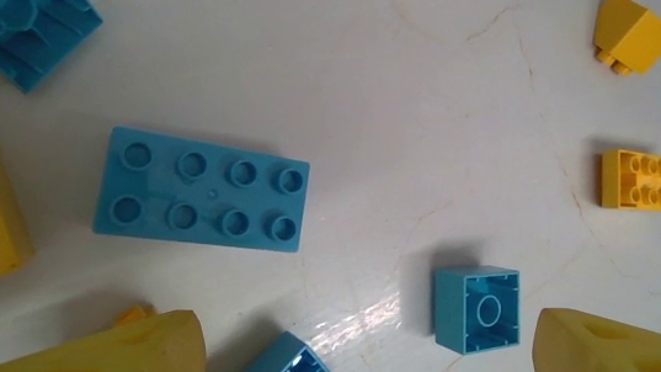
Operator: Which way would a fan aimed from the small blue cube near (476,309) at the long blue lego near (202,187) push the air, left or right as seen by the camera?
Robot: Left.
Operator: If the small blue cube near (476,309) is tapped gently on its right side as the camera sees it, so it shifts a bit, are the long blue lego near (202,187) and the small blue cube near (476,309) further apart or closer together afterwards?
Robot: Closer together.
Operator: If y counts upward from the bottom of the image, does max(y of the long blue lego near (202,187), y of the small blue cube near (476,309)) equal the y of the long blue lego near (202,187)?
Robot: Yes.
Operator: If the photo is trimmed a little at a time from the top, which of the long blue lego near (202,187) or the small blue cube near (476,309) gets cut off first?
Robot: The long blue lego.
